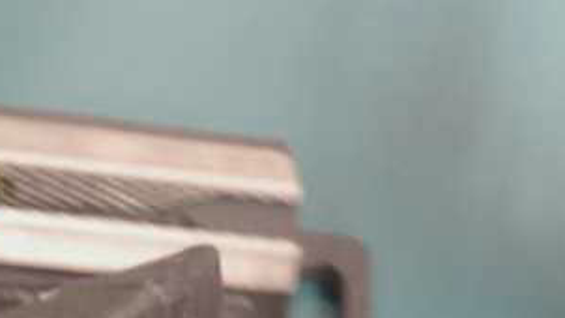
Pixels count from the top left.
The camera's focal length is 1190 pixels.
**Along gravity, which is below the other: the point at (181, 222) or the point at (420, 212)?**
the point at (420, 212)

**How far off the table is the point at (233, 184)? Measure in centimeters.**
approximately 5.4 centimetres

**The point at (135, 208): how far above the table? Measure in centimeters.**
approximately 5.1 centimetres

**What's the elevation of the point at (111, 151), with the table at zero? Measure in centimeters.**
approximately 5.4 centimetres

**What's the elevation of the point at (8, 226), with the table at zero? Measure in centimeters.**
approximately 5.5 centimetres

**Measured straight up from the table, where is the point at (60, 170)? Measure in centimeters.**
approximately 5.5 centimetres

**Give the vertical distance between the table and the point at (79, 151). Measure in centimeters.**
approximately 5.4 centimetres

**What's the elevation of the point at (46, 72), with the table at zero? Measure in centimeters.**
approximately 0.0 centimetres

